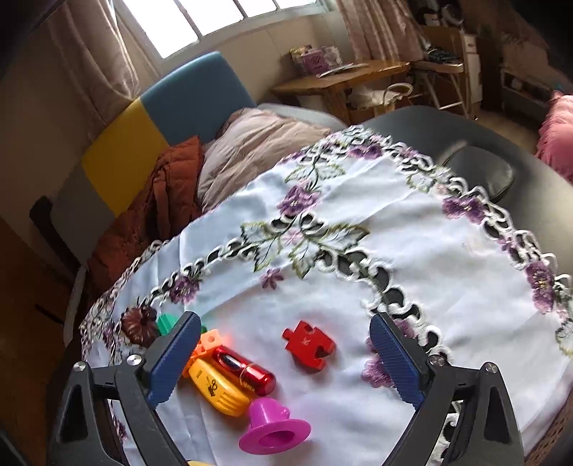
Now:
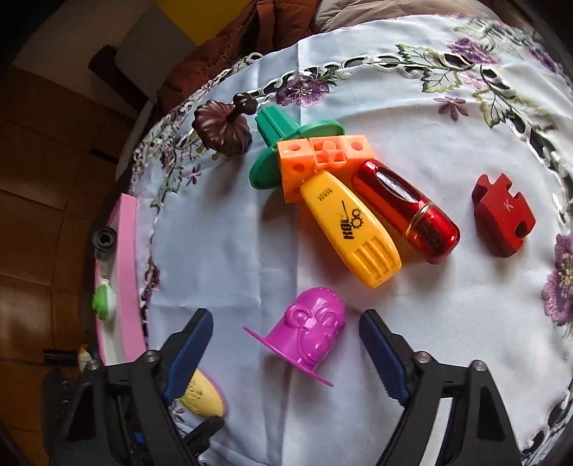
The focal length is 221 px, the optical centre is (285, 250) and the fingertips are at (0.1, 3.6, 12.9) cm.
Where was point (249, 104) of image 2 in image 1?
[151, 315]
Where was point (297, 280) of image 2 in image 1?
[204, 421]
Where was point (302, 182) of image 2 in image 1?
[189, 367]
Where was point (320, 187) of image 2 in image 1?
[196, 370]
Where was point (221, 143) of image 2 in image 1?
[141, 340]
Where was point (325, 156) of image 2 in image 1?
[195, 350]
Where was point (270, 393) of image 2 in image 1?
out of view
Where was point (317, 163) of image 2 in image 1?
[191, 357]
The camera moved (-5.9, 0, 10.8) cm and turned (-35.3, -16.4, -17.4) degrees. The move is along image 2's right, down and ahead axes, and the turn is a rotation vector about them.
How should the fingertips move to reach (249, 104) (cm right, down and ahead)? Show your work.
Match in image 1: (151, 315)
Lens distortion: too large to triangulate
Depth by eye ≈ 14.9 cm
Right of the camera ≈ -2.9 cm
Down from the camera ≈ -11.9 cm
Offset = (right, down, depth) − fingertips = (-2.9, -11.9, 14.9) − (0.1, 3.6, 12.9) = (-3.0, -15.5, 2.0) cm
Between the fingers? no
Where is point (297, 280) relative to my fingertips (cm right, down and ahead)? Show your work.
Match in image 1: (204, 421)
Lens distortion: too large to triangulate
Depth by eye ≈ 14.0 cm
Right of the camera = (x − centre x) × depth ÷ focal length = (297 − 285) × 14.0 ÷ 221 = 0.8 cm
Down from the camera = (y − centre y) × depth ÷ focal length = (280 − 250) × 14.0 ÷ 221 = 1.9 cm
Offset = (right, down, depth) − fingertips = (0.8, 1.9, 14.0) − (0.1, 3.6, 12.9) = (0.7, -1.7, 1.1) cm
Between the fingers? maybe
